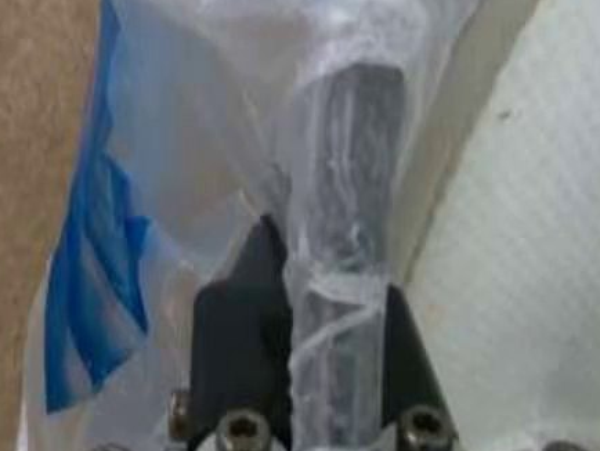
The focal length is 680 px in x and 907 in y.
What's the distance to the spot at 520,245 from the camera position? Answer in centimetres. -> Around 15.8 cm.
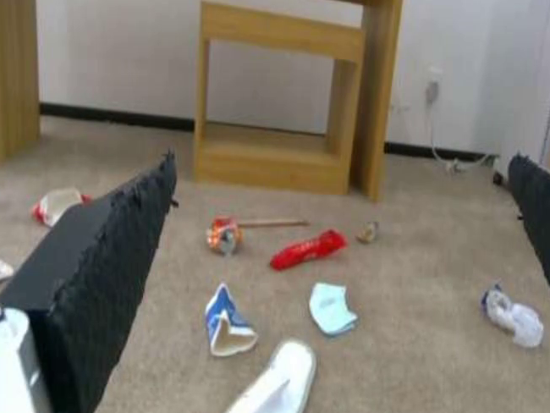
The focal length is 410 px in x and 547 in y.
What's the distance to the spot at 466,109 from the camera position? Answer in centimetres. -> Around 214.7 cm.
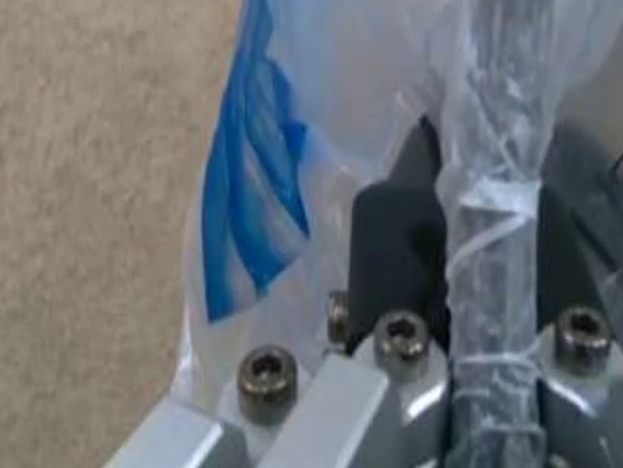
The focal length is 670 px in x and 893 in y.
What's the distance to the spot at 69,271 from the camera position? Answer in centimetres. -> Around 35.9 cm.
